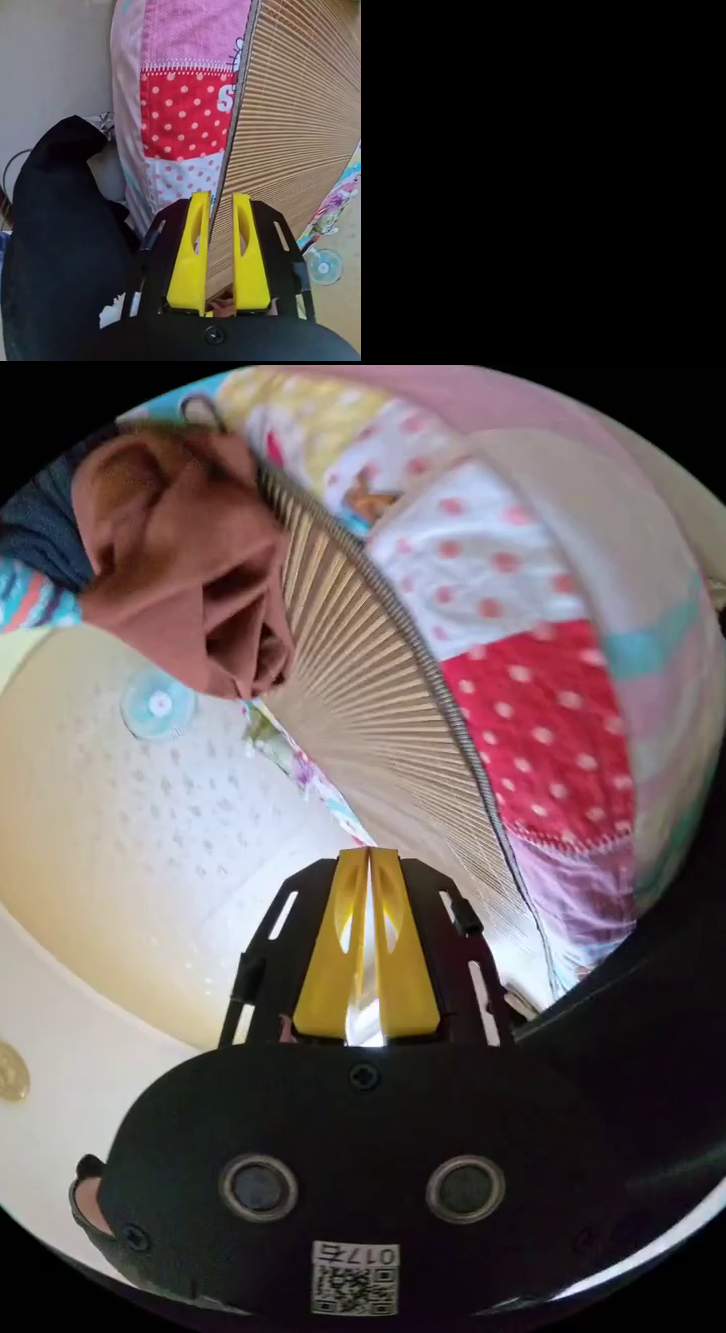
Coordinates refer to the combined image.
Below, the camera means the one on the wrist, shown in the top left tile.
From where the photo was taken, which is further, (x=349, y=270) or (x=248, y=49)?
(x=349, y=270)

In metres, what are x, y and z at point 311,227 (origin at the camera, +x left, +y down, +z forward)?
(-0.952, 0.336, 1.021)

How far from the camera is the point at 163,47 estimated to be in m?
0.17

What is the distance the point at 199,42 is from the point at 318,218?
131.1 cm

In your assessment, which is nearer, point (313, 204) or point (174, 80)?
point (174, 80)

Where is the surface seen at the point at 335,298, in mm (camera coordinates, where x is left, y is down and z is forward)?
(-1710, 1359, 1183)

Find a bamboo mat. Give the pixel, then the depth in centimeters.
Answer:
(309, 91), 26.8 centimeters

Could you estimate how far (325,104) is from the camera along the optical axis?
1.018 ft

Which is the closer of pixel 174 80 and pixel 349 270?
pixel 174 80

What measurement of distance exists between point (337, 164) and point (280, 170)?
48.3cm

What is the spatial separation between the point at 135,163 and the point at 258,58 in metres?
0.24

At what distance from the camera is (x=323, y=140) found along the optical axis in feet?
1.28

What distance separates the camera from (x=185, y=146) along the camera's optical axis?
0.766ft

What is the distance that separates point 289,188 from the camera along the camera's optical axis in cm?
45.0

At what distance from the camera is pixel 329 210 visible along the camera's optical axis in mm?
916

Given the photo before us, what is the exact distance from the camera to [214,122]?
0.23 metres

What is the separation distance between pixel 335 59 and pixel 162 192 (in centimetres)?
46.8

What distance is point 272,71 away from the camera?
0.22 meters
